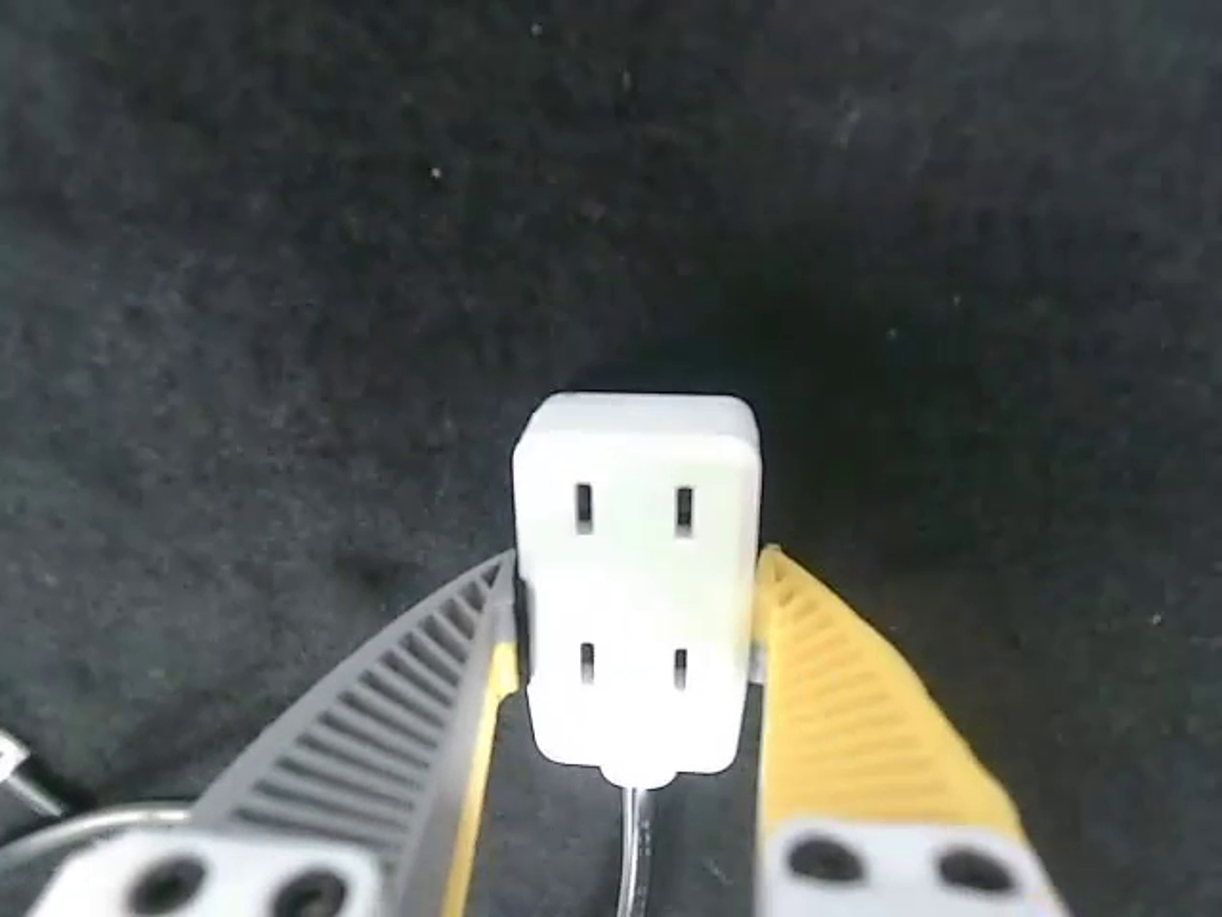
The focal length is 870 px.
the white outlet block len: 5.5 centimetres
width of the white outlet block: 2.9 centimetres
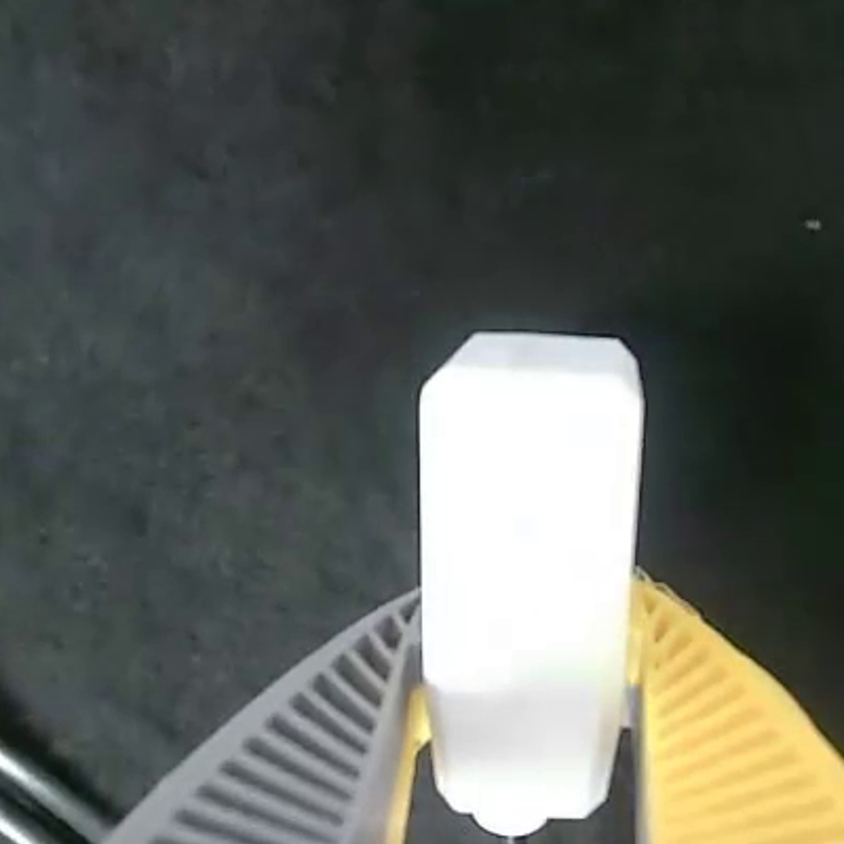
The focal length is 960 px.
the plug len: 5.8 centimetres
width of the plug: 2.3 centimetres
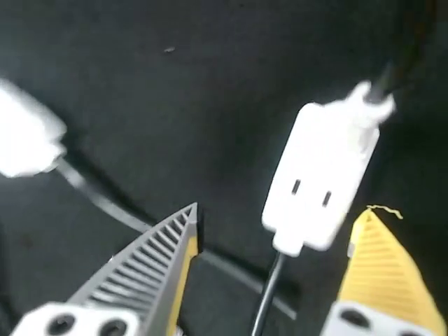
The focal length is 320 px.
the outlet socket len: 7.6 centimetres
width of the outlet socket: 2.9 centimetres
